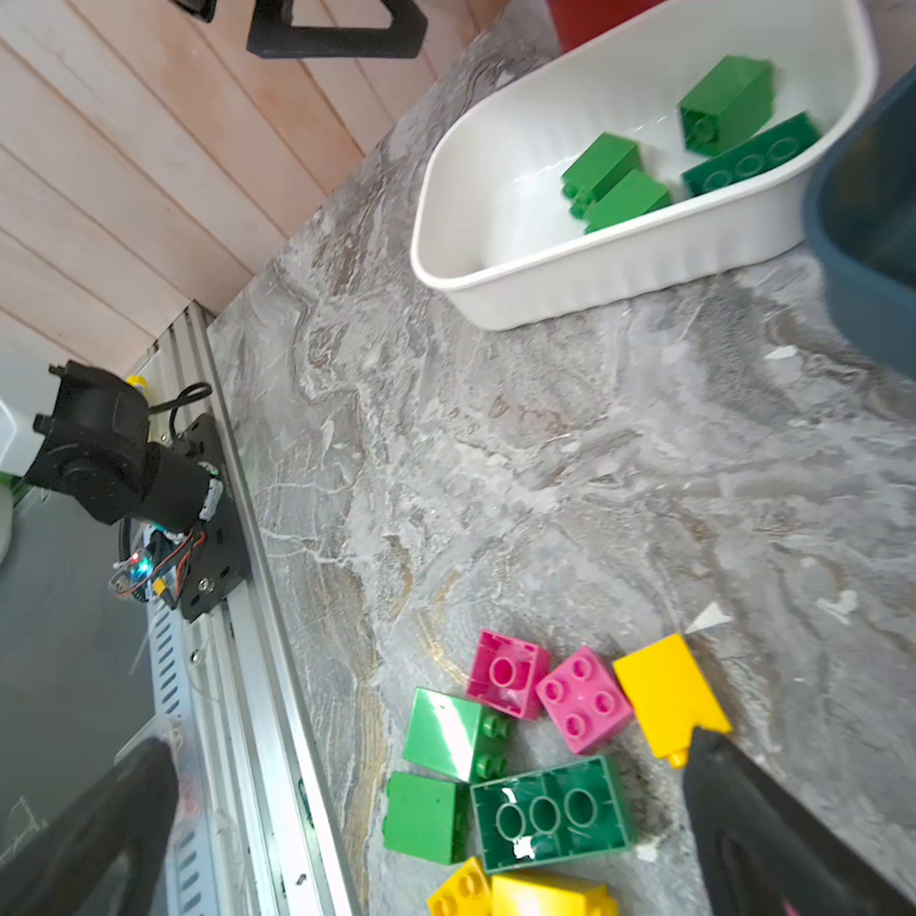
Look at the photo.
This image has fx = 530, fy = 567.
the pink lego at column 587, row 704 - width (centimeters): 3.3
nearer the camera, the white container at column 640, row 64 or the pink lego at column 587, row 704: pink lego
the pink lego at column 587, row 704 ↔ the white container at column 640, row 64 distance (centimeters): 36.6
